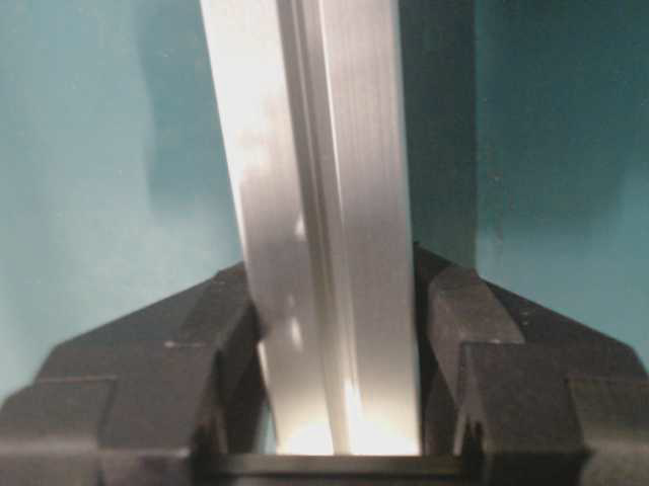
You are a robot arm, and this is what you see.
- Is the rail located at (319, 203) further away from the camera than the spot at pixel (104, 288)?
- nope
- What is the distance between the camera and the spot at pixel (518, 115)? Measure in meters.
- 0.156 m
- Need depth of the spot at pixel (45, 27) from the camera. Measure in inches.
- 5.8 in
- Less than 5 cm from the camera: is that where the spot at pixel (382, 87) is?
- nope
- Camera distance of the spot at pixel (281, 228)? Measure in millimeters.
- 113 mm
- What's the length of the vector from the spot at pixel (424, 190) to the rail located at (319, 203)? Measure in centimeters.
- 5.6 cm
